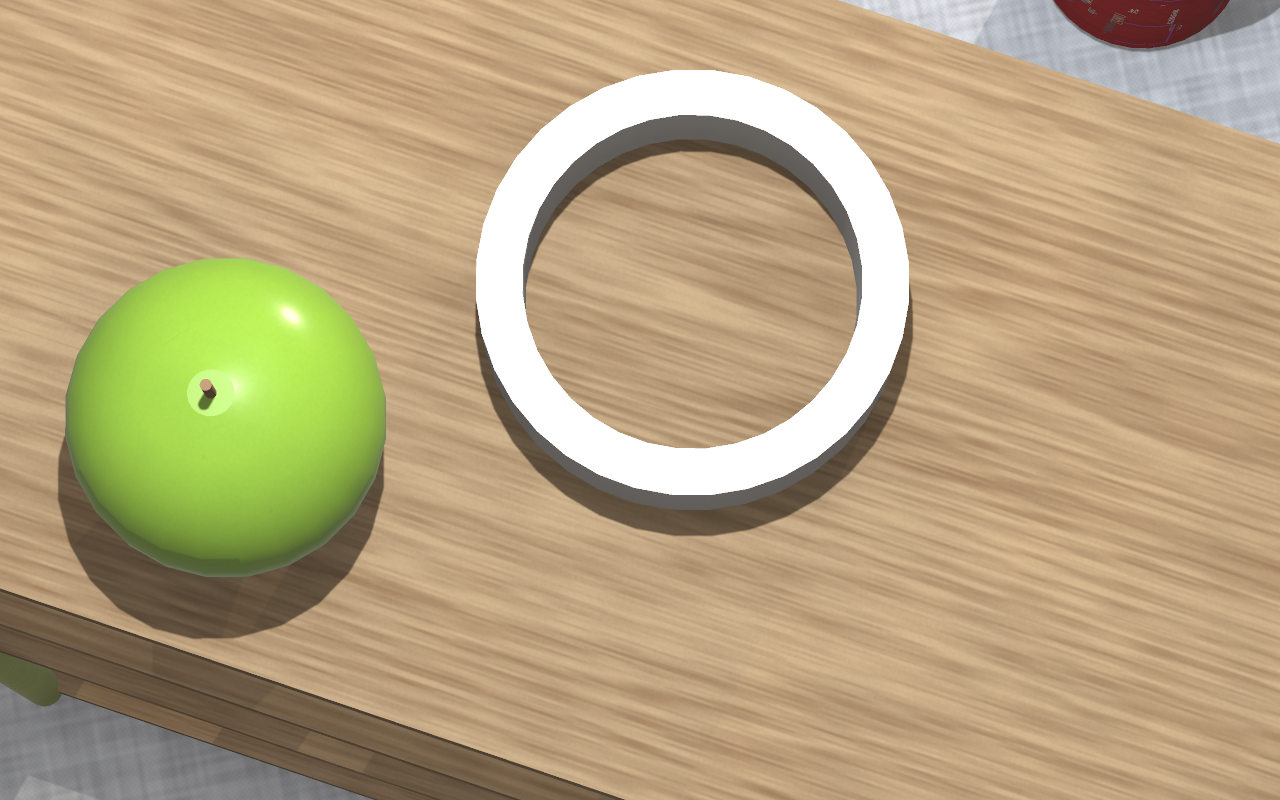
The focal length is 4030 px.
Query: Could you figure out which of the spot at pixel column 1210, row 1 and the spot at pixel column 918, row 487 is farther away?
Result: The spot at pixel column 1210, row 1 is more distant.
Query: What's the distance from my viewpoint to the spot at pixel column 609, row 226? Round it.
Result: 0.93 metres.
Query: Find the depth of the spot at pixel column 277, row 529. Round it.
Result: About 0.87 metres.
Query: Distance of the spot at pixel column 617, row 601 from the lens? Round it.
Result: It's roughly 0.91 metres from the lens.
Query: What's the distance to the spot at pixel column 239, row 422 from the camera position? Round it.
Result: Somewhere near 0.85 metres.
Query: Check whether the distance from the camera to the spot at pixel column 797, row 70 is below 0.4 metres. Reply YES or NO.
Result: NO
